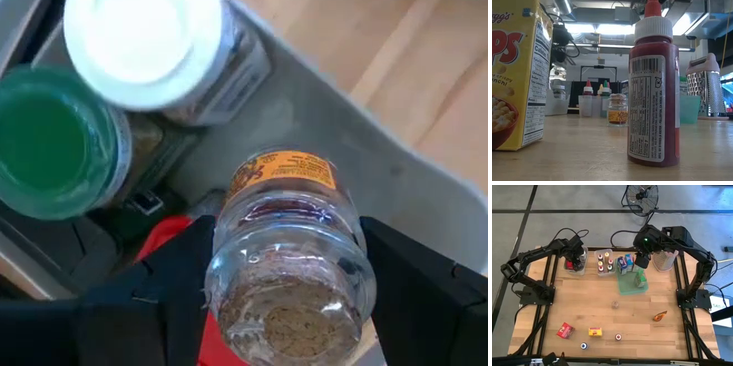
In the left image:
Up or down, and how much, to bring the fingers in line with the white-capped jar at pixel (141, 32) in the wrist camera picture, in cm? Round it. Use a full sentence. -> According to the wrist camera, the white-capped jar at pixel (141, 32) sits relative to the claw's center line at 6 cm up.
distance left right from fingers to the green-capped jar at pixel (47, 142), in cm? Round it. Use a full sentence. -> The TCP must translate sideways to align with the green-capped jar at pixel (47, 142), by 7 cm left.
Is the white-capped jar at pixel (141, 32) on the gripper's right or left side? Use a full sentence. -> With respect to the fingers, the white-capped jar at pixel (141, 32) is located on the left.
